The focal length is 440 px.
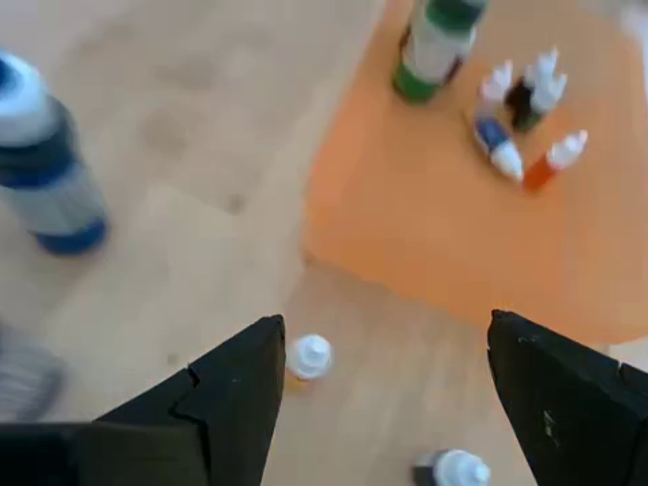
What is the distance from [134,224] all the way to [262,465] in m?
0.173

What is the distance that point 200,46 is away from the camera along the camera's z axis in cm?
29.3

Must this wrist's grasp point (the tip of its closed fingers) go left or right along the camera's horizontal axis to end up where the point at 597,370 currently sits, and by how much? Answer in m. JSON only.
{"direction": "right", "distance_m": 0.029}

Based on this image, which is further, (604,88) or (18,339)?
(604,88)

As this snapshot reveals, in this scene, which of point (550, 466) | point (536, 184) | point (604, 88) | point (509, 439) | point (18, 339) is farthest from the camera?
point (604, 88)

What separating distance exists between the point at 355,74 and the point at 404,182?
94 millimetres

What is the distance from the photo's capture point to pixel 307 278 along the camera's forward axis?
23.9 centimetres

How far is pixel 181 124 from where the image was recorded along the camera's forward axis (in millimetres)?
261

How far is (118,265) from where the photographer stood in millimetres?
216

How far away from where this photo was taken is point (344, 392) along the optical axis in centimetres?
21.6

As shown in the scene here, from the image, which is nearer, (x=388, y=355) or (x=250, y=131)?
(x=388, y=355)

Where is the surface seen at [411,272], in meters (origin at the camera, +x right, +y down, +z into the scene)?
(0.052, 0.017, 0.256)

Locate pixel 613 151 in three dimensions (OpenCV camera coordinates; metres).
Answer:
(0.244, -0.077, 0.355)

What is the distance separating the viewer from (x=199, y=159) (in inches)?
10.00

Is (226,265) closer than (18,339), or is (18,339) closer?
(18,339)

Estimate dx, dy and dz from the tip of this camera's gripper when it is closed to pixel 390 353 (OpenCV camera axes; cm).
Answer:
(2.1, 3.8, 12.2)

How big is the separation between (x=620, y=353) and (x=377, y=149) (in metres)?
0.204

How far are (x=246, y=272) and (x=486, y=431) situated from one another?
152 millimetres

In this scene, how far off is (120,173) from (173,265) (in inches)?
2.36

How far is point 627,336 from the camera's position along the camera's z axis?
27.3 cm

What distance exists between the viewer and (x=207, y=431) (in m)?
0.061

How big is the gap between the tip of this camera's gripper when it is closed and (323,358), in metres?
0.078

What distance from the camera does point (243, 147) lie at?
26.6 cm

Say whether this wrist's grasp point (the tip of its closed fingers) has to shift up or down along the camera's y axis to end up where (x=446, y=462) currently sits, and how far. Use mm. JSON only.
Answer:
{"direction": "down", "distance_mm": 78}

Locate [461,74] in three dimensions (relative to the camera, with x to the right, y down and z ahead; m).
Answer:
(0.111, -0.136, 0.348)

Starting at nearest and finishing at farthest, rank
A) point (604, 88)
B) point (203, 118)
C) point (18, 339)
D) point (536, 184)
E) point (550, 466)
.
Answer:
1. point (550, 466)
2. point (18, 339)
3. point (203, 118)
4. point (536, 184)
5. point (604, 88)

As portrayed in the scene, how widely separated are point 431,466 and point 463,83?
10.99 inches
